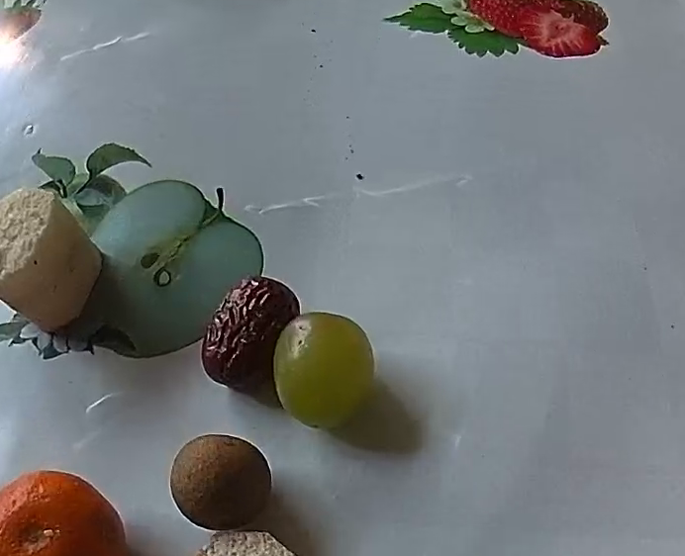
> Which is at a greater distance from the camera, the point at (310, 405) or the point at (60, 35)? Format: JSON
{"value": "point at (60, 35)"}
> Which is at a greater distance from the camera, the point at (525, 68) or the point at (302, 467)? Format: JSON
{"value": "point at (525, 68)"}
> How distant is the point at (319, 324) from the point at (604, 342), in inches? Format: JSON
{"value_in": 3.0}
> Where along the depth axis is the point at (604, 342), counting from the camera, in inches? Format: JSON
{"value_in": 5.9}
> What is the distance between the camera and the point at (319, 324), in inches? Format: JSON
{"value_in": 5.4}
> the depth at the point at (660, 433), in inches? Format: JSON
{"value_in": 5.2}
